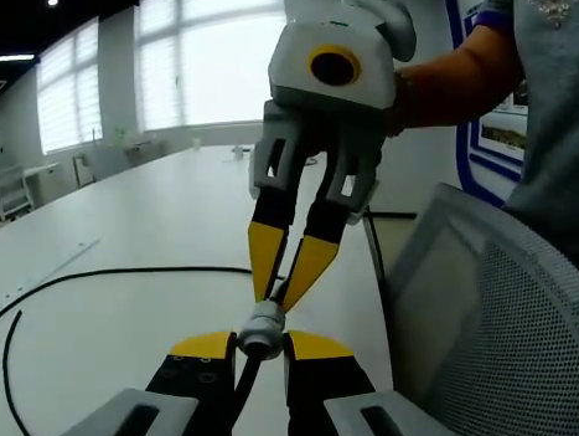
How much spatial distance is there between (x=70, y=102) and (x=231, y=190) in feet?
12.863

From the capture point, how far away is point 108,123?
262.0 centimetres

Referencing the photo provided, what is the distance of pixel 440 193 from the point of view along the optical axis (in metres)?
0.299

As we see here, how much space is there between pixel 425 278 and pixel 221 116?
8.544ft

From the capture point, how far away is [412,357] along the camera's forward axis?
0.237m

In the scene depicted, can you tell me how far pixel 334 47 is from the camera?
11.1cm

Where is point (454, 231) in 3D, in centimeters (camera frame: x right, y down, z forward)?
(19.8, 1.7, 26.9)

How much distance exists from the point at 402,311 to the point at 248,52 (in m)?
2.632

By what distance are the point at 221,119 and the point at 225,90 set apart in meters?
0.317

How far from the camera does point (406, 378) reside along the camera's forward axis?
22.2 cm

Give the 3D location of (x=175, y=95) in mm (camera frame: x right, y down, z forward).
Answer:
(-1221, -1359, 2457)

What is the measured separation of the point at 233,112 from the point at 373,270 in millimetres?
2447

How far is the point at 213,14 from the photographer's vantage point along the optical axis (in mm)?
2069

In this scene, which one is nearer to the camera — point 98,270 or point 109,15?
point 98,270

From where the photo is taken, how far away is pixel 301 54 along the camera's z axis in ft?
0.391

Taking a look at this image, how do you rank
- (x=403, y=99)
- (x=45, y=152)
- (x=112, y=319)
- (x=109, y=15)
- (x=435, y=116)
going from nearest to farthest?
(x=403, y=99) → (x=435, y=116) → (x=112, y=319) → (x=109, y=15) → (x=45, y=152)

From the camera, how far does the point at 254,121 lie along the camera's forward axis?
2441 mm

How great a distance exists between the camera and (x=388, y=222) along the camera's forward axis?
8.114ft

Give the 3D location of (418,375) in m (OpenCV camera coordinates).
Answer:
(0.137, 0.159, 0.209)

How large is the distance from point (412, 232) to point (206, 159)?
4.300 ft

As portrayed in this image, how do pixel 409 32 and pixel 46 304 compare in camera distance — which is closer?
pixel 409 32

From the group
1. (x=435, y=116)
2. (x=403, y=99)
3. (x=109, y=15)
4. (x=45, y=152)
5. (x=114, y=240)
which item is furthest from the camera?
(x=45, y=152)

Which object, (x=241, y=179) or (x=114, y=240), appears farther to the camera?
(x=241, y=179)
